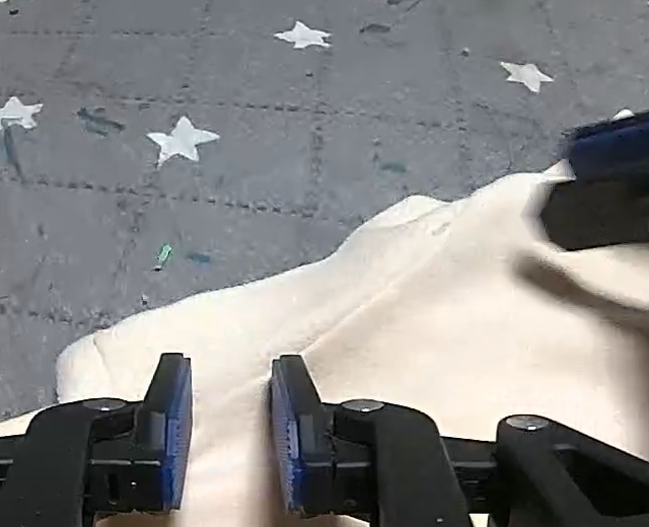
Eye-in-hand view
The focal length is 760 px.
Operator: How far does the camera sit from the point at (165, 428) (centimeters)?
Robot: I'd estimate 11.3 cm.
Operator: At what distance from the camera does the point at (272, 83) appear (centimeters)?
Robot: Its depth is about 28.5 cm.
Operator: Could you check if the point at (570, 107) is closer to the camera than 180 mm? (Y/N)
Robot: N
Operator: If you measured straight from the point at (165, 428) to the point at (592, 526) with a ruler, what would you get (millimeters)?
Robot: Somewhere around 66 mm.
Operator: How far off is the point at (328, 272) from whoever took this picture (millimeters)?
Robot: Somewhere near 192 mm.
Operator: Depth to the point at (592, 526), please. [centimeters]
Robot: It's roughly 7.2 cm from the lens.
